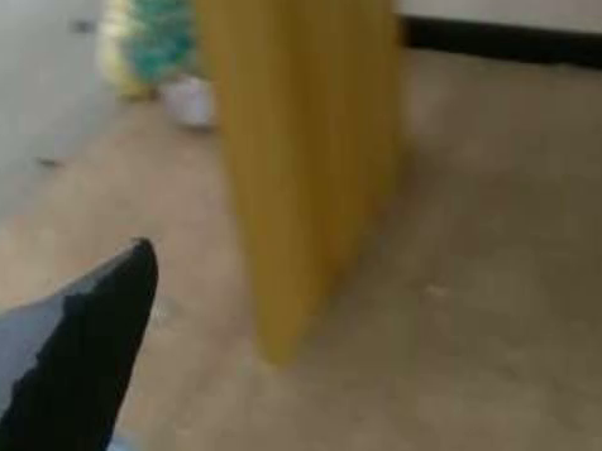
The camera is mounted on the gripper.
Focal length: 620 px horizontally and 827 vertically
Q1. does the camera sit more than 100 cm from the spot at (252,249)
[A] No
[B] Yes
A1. [A] No

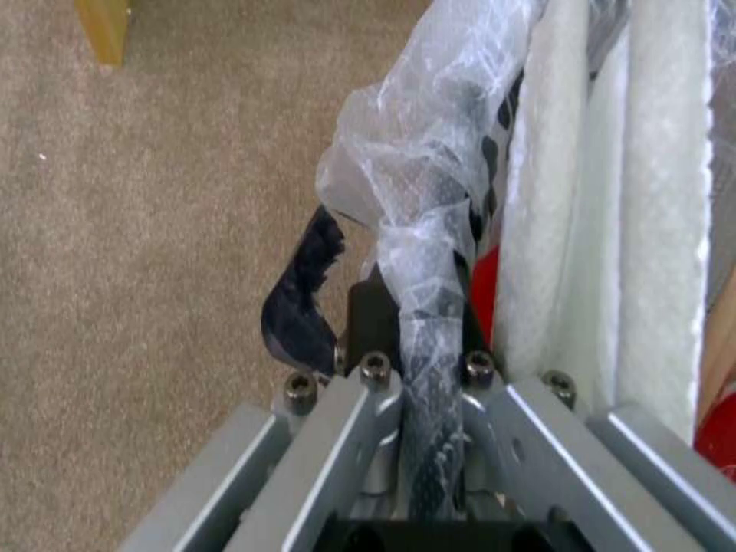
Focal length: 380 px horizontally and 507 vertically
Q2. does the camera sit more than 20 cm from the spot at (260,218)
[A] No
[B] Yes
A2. [B] Yes

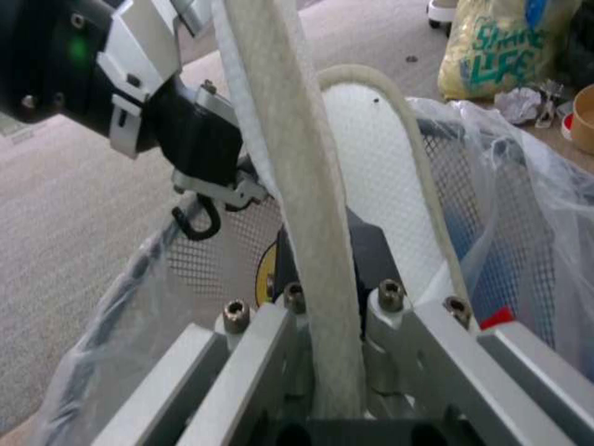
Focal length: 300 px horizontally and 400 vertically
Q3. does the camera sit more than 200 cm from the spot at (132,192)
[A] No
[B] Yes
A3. [A] No

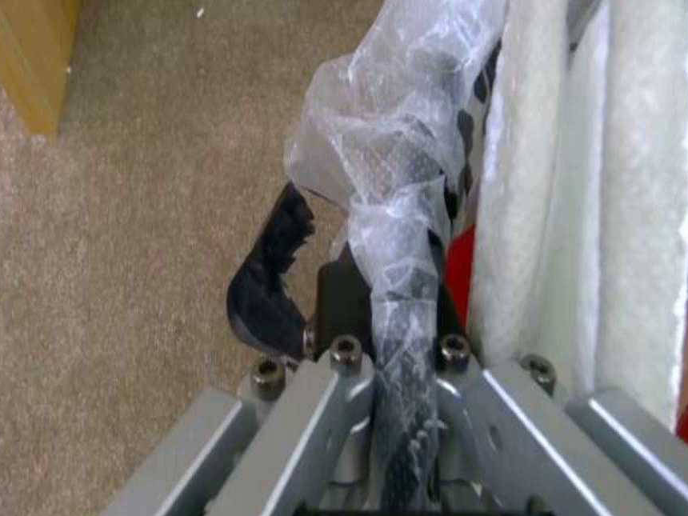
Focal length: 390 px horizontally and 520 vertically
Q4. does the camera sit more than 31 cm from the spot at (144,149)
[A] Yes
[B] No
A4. [A] Yes

